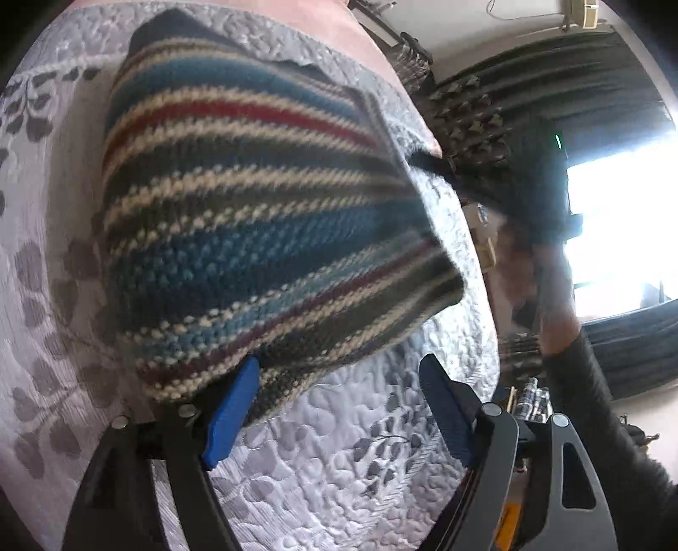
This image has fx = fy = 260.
Operator: how far point <529, 400> from the grey quilted bedspread seen at <339, 466>
Robot: about 1401 mm
Operator: From the camera, how far is the grey quilted bedspread seen at <339, 466>?
Robot: about 165 mm
Operator: Estimate how far from the lens point <362, 76> is.
Robot: about 355 mm
Operator: how far away is point <465, 119> from the camera in this shot
Robot: about 1676 mm
Operator: What's the range from the camera to point <320, 469>?
Robot: about 154 mm
Operator: From the camera's point of view, which is nearer: point <398, 98> or point <529, 400>?
Robot: point <398, 98>
Operator: I'd like to know which is nearer the camera: point <529, 352> or point <161, 313>.
Robot: point <161, 313>
